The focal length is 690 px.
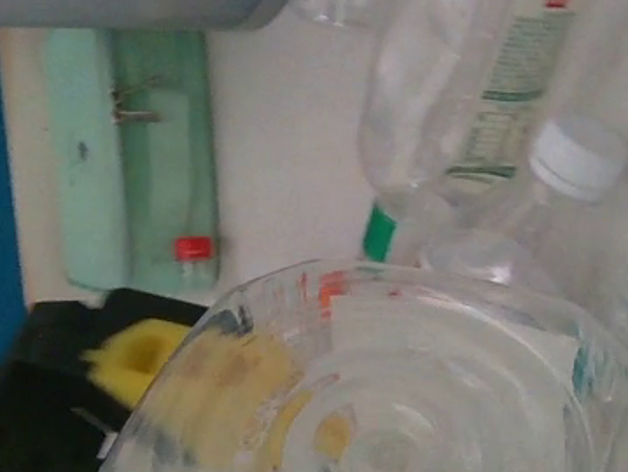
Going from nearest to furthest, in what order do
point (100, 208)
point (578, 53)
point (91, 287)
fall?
point (578, 53), point (100, 208), point (91, 287)

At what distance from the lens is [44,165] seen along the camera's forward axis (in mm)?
750

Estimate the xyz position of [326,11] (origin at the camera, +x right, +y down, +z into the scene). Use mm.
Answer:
(7, -110, 350)

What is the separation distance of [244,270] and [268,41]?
18.0cm

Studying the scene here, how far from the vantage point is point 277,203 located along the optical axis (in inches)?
20.30

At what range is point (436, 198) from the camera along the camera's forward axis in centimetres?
29.7

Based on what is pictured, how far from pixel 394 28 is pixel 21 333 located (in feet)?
0.608

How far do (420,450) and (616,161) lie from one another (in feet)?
0.646

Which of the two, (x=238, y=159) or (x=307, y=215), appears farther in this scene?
(x=238, y=159)

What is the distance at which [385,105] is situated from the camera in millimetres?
294

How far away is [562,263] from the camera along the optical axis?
0.296 metres

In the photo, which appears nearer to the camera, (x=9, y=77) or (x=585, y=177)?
(x=585, y=177)

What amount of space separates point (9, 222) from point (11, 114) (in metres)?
0.111

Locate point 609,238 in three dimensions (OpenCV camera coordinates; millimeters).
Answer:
(121, 1, 276)

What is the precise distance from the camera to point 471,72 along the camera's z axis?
26.5 cm

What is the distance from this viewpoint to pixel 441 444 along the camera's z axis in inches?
2.89

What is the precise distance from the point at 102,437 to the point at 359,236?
10.20 inches

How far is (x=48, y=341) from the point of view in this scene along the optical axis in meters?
0.170

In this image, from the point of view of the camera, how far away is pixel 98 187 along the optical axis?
597 mm

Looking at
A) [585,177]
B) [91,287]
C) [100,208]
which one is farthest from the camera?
[91,287]

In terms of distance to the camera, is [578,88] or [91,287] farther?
[91,287]

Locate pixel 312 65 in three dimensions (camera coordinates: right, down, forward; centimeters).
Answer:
(-0.1, -11.0, 46.0)

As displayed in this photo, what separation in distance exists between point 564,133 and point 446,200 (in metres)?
0.065
